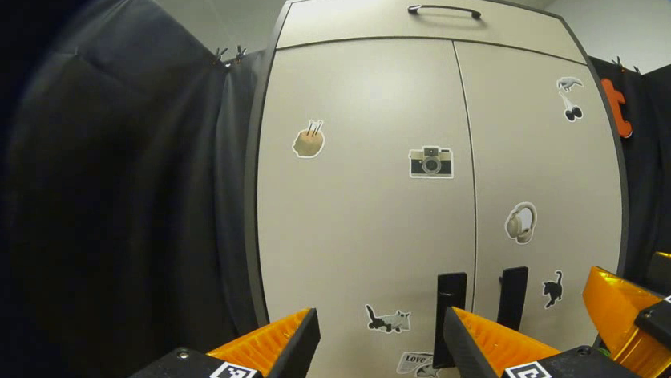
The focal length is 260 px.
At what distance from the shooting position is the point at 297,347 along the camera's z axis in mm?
102

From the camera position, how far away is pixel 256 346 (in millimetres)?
96

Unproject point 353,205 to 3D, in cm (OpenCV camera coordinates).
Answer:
(1.9, 1.9, 26.7)

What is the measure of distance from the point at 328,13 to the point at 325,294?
0.44m

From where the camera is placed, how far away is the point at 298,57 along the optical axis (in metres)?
0.30

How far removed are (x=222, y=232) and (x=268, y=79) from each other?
2.019 feet

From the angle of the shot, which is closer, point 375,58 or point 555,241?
point 555,241

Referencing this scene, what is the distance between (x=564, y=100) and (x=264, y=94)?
400 mm

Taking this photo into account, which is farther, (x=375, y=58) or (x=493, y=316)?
(x=375, y=58)

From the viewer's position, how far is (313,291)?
26.9 centimetres

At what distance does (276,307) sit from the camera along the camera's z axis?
10.90 inches

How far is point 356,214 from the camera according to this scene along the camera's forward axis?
266mm

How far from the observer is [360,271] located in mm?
260

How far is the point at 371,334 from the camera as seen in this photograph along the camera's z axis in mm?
252

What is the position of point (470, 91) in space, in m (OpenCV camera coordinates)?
(0.151, -0.132, 0.250)

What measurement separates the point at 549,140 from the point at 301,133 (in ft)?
0.98

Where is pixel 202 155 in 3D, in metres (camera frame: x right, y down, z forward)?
(-0.430, -0.123, 0.738)

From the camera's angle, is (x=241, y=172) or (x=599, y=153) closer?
(x=599, y=153)

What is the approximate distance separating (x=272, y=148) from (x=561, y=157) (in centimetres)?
35.0

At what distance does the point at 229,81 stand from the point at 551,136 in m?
1.00

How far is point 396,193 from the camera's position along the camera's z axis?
0.850 feet
